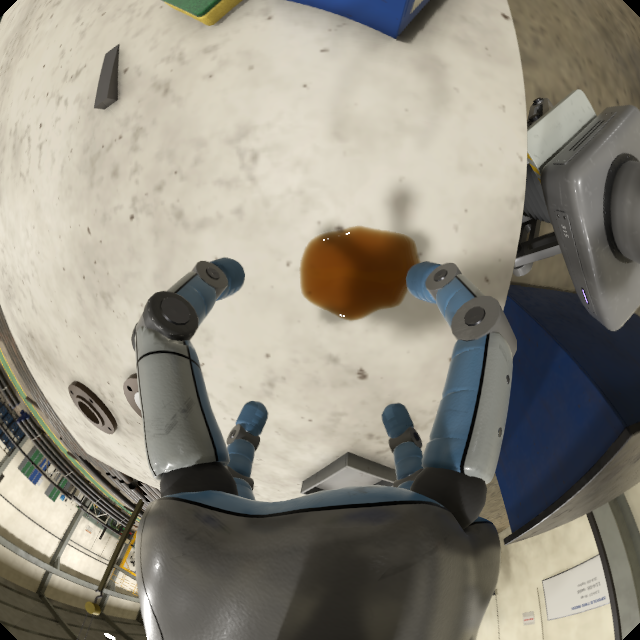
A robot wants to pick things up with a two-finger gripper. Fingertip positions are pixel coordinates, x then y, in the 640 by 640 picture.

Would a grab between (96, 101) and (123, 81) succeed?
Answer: Yes

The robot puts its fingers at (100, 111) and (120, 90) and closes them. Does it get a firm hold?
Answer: Yes

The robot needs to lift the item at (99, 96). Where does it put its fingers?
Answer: [[94, 90], [126, 72]]

